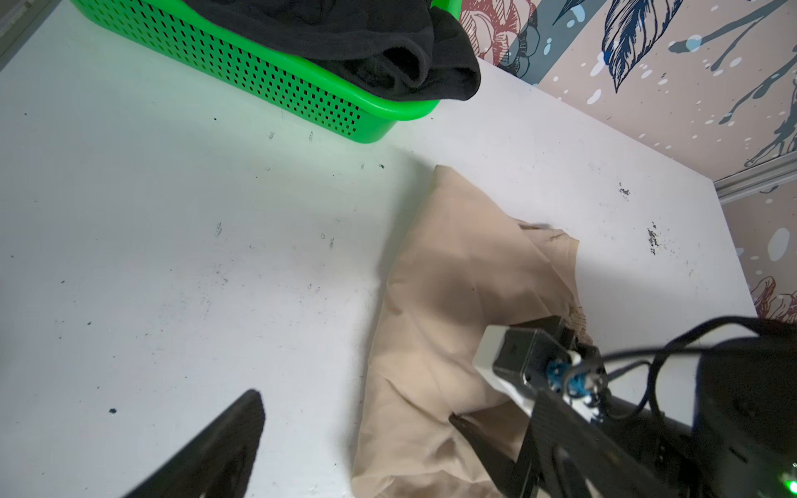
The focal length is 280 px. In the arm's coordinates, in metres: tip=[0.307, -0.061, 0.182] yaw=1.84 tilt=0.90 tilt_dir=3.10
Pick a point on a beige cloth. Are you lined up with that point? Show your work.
Beige cloth: at (480, 270)
Going straight down, the gripper lands at: (321, 378)
Offset right in the picture ~ 0.147 m
Offset up in the picture ~ 0.094 m
Picture right, in the arm's axes = (cos(yaw), sin(yaw)) = (cos(1.84), sin(1.84)) = (-0.266, 0.964)
Picture up, in the arm's axes = (-sin(yaw), cos(yaw)) = (-0.964, -0.266)
Move = offset right * picture right + offset up * picture up = 0.147 * (-0.266, 0.964) + 0.094 * (-0.964, -0.266) = (-0.130, 0.117) m
Goal = tip + move = (0.307, -0.061) + (-0.130, 0.117) = (0.177, 0.056) m
Distance to move = sqrt((-0.130)**2 + 0.117**2) = 0.175 m
Lined up (within 0.02 m)? 0.175 >= 0.02, so no
